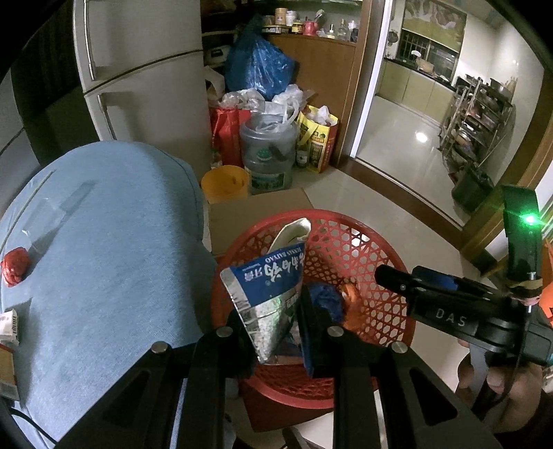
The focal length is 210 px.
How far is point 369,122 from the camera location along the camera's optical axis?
1863 mm

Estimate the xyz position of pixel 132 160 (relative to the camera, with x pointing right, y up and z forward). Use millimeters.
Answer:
(-234, 126, 275)

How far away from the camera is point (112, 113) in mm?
491

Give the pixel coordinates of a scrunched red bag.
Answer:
(15,266)

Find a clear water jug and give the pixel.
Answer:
(268, 155)

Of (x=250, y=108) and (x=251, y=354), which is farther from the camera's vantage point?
(x=250, y=108)

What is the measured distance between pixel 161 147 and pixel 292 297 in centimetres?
94.0

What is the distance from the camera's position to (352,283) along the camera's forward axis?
0.32 m

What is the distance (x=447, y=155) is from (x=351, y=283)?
2215 millimetres

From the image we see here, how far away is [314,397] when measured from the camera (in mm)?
159

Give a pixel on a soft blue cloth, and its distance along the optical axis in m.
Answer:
(111, 249), 0.179 m

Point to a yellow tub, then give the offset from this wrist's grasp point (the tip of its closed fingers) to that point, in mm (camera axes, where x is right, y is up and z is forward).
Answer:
(225, 183), offset (-217, 267, 756)

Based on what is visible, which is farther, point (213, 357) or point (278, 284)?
point (278, 284)

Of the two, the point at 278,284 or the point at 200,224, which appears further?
the point at 200,224

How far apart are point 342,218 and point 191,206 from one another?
213mm

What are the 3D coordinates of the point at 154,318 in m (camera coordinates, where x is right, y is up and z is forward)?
(-0.099, -0.067, 0.145)

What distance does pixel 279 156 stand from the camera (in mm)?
895

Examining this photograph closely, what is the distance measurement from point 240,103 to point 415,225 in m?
1.15

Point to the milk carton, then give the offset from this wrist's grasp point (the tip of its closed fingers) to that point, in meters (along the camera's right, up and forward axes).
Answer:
(268, 287), offset (-0.003, 0.014, -0.044)

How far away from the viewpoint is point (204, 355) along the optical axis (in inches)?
2.46

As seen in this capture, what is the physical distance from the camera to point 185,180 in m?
0.29

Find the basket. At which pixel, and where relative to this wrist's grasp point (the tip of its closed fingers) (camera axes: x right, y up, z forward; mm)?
[363,242], offset (124, 27, 151)

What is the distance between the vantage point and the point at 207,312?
0.20m
